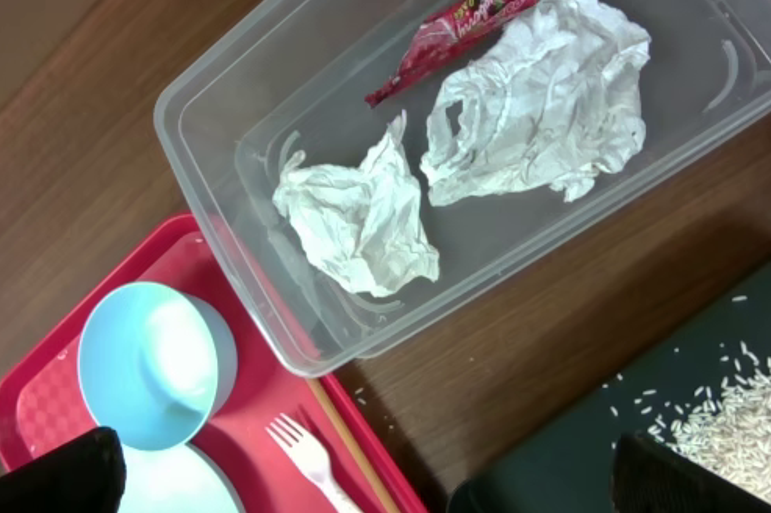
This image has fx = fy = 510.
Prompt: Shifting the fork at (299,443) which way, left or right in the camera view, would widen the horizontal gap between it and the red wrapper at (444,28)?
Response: left

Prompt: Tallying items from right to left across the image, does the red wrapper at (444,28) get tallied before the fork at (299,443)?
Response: yes

